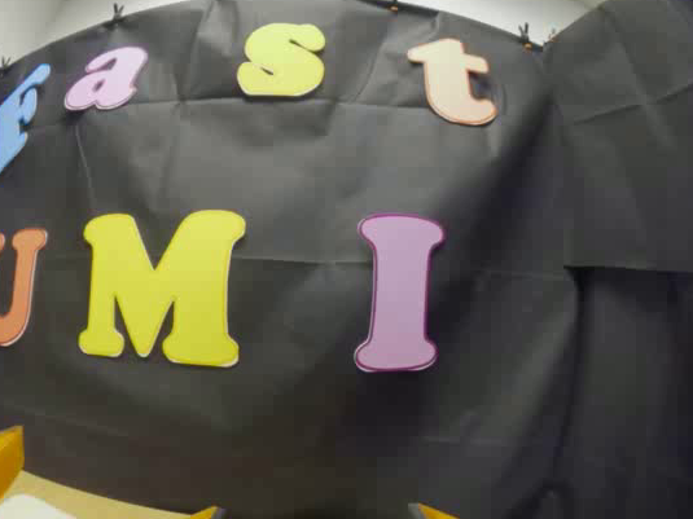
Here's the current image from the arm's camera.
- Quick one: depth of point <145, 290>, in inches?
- About 28.7 inches.
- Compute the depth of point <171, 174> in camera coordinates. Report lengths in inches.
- Its depth is about 29.9 inches.
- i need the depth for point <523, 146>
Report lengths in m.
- Somewhere near 0.851 meters.
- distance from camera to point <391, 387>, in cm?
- Depth: 75.3 centimeters.
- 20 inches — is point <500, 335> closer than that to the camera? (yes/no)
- No
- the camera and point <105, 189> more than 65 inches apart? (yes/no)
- No
